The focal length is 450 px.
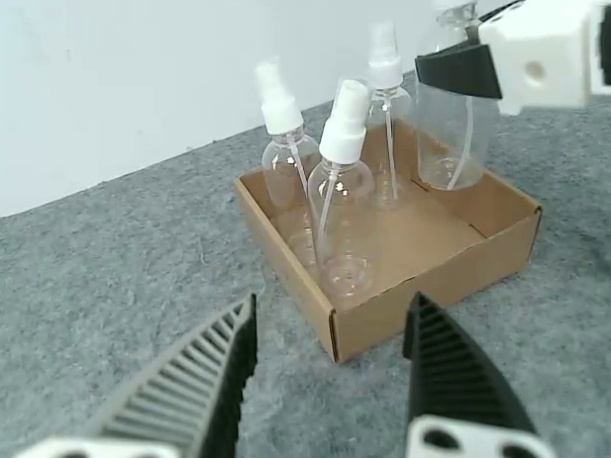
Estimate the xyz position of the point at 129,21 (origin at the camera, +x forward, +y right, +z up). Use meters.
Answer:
(0.384, -0.150, 0.177)

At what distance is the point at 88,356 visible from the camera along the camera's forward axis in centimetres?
27.8

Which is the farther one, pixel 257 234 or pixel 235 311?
pixel 257 234

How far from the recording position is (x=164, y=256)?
33.0 cm

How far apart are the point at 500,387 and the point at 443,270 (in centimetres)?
15.2

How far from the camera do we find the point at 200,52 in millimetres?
418

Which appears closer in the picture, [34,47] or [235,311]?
[235,311]

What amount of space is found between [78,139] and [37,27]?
3.74 inches

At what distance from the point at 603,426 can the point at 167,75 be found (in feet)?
1.347

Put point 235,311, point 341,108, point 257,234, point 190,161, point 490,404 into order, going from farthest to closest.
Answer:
point 190,161, point 257,234, point 341,108, point 235,311, point 490,404

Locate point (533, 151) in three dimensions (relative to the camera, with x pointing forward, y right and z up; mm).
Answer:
(341, 172, 58)

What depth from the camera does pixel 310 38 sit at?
455mm

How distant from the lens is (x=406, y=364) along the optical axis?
0.787ft

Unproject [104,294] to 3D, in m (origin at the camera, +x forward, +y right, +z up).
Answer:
(0.313, -0.141, -0.046)

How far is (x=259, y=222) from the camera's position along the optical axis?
27.8cm

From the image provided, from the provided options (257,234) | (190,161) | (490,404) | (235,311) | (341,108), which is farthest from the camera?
(190,161)

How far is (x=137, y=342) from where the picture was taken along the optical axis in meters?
0.279

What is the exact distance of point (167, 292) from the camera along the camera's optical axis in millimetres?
304

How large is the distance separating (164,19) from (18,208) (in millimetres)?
216

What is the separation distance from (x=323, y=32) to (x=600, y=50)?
1.180 feet

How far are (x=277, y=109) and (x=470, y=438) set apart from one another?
20.2 centimetres

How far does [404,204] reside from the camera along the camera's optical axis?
0.334 metres

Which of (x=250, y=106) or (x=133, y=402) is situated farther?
(x=250, y=106)
